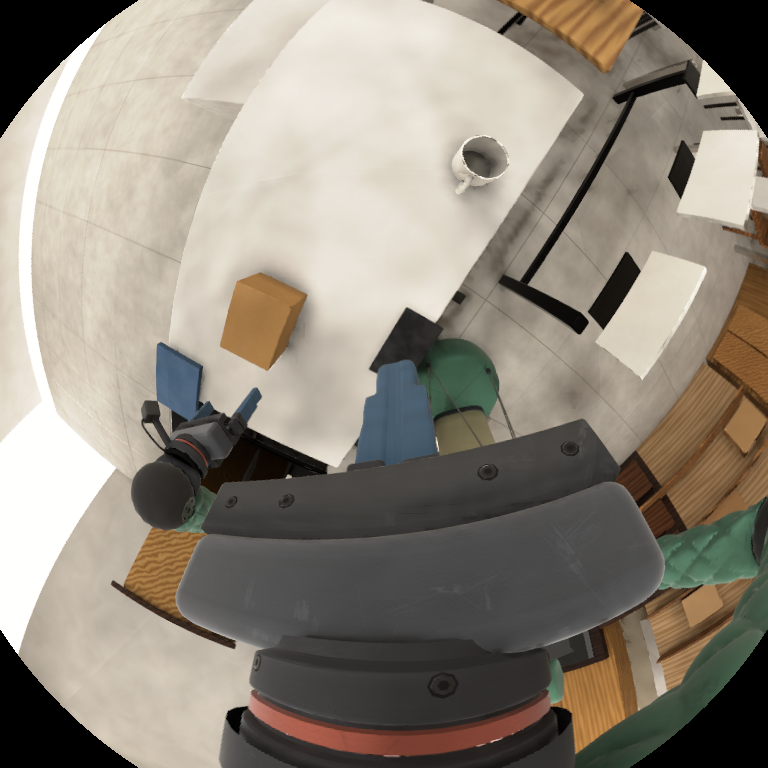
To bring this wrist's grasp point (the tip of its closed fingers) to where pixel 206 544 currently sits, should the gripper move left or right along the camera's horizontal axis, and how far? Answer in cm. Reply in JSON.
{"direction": "left", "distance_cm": 5.6}

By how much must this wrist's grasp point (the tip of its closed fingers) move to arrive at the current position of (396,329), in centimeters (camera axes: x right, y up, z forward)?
(1.9, 11.8, 45.4)

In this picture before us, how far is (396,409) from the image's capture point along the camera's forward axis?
110 millimetres

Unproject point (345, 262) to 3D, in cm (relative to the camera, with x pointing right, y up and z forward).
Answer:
(-8.2, 25.7, 53.9)

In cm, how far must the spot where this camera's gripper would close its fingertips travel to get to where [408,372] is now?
2.0

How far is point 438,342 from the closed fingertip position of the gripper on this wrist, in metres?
1.324

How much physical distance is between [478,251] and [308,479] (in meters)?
0.583

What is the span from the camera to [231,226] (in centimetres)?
48.9

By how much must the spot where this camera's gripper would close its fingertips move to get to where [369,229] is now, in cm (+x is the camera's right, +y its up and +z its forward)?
(-3.8, 31.3, 34.9)

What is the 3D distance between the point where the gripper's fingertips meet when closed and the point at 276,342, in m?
0.439

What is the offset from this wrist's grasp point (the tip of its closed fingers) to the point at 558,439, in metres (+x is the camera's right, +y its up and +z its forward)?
(0.033, -0.017, -0.097)

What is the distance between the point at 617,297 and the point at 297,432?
104.8cm

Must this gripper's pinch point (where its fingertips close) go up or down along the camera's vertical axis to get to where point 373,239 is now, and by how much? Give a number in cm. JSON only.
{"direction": "up", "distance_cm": 29.4}

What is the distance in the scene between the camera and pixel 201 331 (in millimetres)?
625

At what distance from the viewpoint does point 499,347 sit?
4.854 feet

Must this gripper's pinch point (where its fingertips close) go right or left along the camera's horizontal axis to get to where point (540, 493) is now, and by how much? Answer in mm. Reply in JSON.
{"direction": "right", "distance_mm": 23}

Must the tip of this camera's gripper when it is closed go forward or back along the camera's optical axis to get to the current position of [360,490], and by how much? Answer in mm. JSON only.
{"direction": "back", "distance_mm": 90}

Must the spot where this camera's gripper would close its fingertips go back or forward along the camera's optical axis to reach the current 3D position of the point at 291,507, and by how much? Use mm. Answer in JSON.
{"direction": "back", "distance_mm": 90}

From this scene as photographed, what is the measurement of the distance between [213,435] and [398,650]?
1.184ft

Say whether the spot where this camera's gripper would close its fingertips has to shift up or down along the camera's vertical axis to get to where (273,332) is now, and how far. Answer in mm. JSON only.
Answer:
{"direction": "up", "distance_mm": 99}
